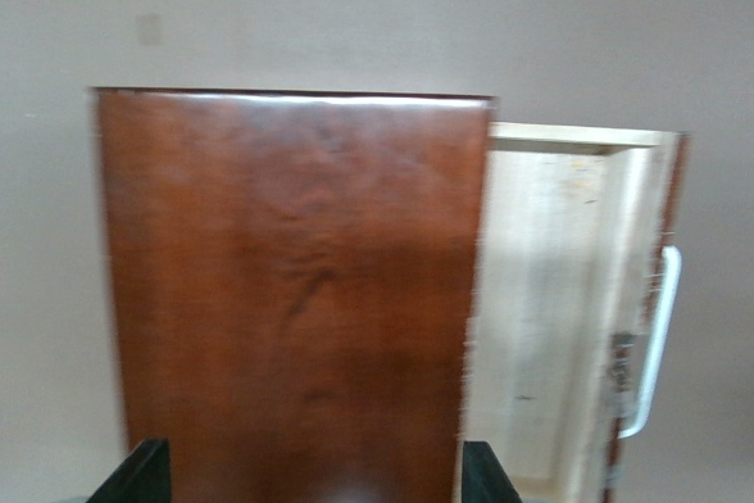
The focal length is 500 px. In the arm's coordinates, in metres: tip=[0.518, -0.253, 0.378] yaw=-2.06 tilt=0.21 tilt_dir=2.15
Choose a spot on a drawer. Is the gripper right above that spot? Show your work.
Drawer: at (562, 326)
Spot straight below the gripper: (358, 288)
Offset right in the image ≈ 0.165 m
Offset up in the image ≈ -0.063 m
Image right, in the arm's axes = (cos(yaw), sin(yaw)) = (cos(-2.06), sin(-2.06)) = (-0.470, -0.883)
Image up, in the arm's axes = (-sin(yaw), cos(yaw)) = (0.883, -0.470)
Move = offset right × image right + offset up × image up = 0.165 × (-0.470, -0.883) + (-0.063) × (0.883, -0.470) = (-0.133, -0.116) m
New position = tip + move = (0.518, -0.253) + (-0.133, -0.116) = (0.385, -0.369) m
Distance to move = √((-0.133)² + (-0.116)²) = 0.176 m
Lined up (within 0.02 m)? 0.176 ≥ 0.02, so no
